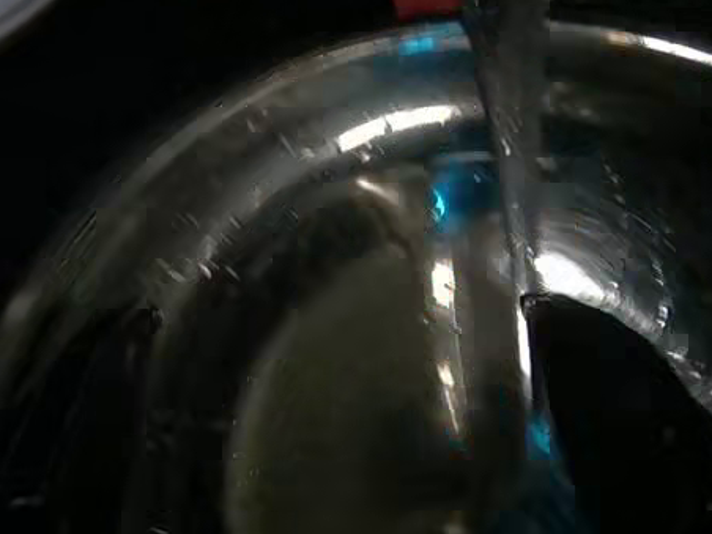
Input: how far away is the point at (x=363, y=226) from the point at (x=400, y=175)
I need it in cm. Answer in JSON.
Output: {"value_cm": 1.5}
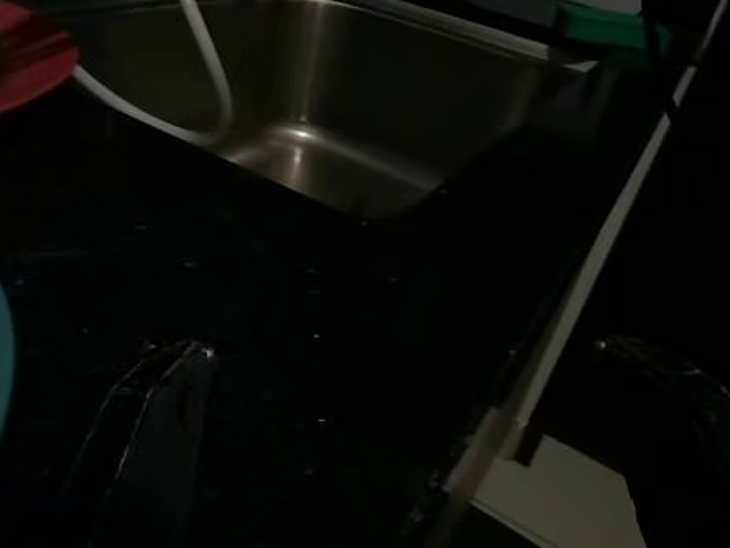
Input: how far away is the point at (x=272, y=191) from the point at (x=474, y=91)
I need it in cm. Answer in JSON.
Output: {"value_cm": 49.4}
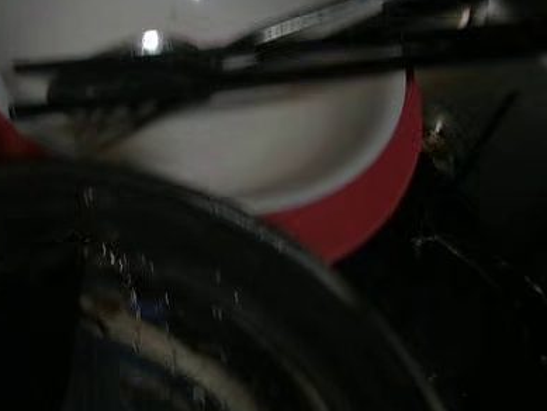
Input: how far away is the point at (x=267, y=225) from the point at (x=381, y=209)
I need it in cm. Answer in JSON.
Output: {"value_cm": 8.4}
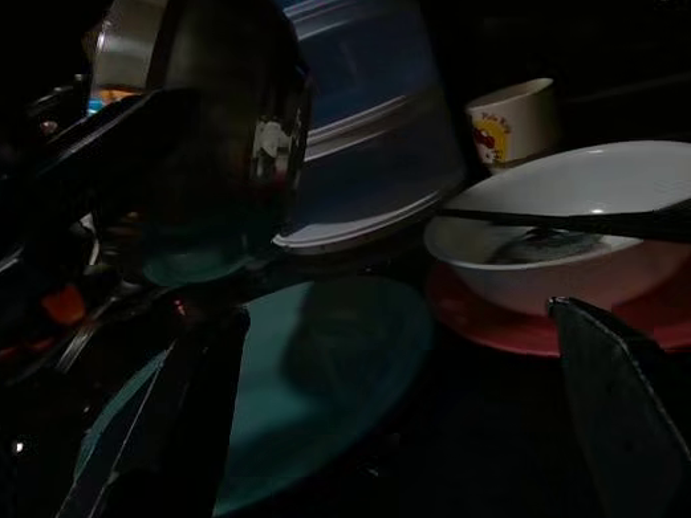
Input: how far away is the point at (x=334, y=7) from the point at (x=409, y=80)
I need it in cm. Answer in JSON.
Output: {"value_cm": 10.0}
